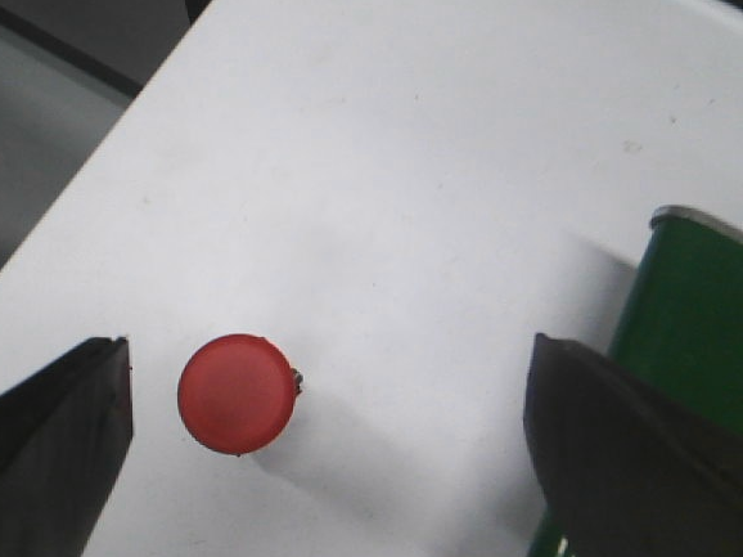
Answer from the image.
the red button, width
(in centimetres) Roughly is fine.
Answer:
4
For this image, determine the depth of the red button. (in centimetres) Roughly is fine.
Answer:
21
